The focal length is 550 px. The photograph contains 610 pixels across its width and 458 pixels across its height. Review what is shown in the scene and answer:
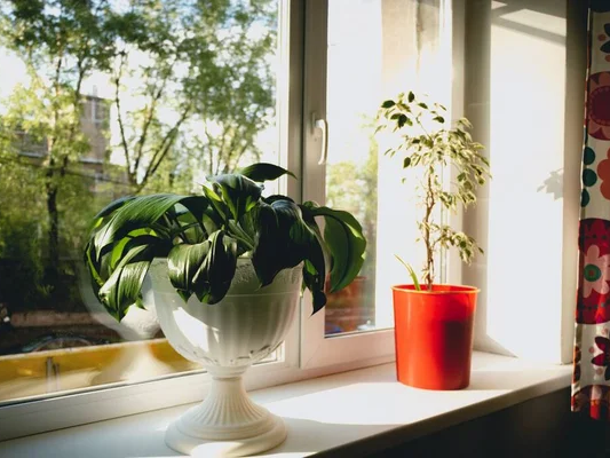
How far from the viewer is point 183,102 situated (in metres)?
1.28

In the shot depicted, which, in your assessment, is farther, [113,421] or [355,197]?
[355,197]

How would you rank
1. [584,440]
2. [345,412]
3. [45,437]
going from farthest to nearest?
[584,440] > [345,412] > [45,437]

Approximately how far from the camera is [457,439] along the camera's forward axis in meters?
1.37

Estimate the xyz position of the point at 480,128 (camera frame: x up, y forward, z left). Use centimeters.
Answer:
(34, 188, -60)

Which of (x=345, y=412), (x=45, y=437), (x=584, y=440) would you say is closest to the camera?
(x=45, y=437)

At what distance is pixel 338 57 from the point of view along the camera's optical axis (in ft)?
5.14

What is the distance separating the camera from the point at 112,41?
116cm

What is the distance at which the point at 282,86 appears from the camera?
145cm

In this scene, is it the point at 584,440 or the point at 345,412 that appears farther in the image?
the point at 584,440

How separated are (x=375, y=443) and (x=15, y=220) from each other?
818 mm

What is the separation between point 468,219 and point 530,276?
0.28 metres

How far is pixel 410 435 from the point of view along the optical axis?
116cm

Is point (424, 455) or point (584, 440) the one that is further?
point (584, 440)

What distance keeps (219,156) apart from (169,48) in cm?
27

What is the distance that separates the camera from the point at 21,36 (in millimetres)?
1042

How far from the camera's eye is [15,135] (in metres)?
1.04

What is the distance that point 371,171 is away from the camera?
5.58ft

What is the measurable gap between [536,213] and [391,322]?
0.57m

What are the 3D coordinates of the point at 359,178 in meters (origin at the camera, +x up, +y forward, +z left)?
(0.15, 1.66, -0.17)

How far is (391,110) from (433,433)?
80cm

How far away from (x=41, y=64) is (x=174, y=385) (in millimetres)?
723

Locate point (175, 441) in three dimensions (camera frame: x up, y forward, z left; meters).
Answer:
(-0.38, 0.98, 0.23)
